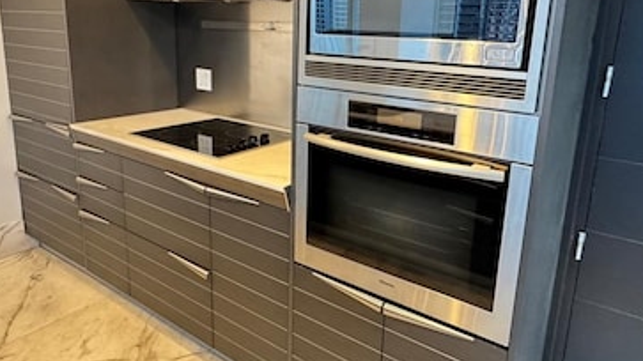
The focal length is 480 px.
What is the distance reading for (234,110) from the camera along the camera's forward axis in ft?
8.84

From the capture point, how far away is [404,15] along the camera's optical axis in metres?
1.25

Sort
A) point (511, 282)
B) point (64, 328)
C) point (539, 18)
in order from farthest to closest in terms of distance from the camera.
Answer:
1. point (64, 328)
2. point (511, 282)
3. point (539, 18)

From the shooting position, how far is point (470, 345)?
1.38 meters

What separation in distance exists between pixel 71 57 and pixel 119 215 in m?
0.83

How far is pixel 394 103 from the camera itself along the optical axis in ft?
4.29

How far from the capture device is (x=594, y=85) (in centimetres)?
155

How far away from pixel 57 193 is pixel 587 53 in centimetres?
271

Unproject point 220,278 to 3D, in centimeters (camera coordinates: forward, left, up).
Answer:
(203, 41, -39)

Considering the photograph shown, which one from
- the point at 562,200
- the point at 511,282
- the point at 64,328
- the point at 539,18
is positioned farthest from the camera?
the point at 64,328

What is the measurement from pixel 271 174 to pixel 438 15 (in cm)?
88

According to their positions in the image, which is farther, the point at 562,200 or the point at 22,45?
the point at 22,45

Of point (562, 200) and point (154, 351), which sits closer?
point (562, 200)

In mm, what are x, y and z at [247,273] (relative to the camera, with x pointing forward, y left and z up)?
(1913, 287, -352)

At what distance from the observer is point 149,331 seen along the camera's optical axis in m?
2.42

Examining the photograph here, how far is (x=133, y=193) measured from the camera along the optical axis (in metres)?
2.29

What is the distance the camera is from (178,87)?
2.92m

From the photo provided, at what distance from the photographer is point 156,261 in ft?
7.55

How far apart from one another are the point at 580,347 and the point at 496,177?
1.04m

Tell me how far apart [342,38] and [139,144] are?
1.23 m

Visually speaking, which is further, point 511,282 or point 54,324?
point 54,324

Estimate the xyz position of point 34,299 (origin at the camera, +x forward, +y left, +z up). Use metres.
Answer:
(2.66, 1.53, -0.62)

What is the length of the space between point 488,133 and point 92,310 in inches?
88.9
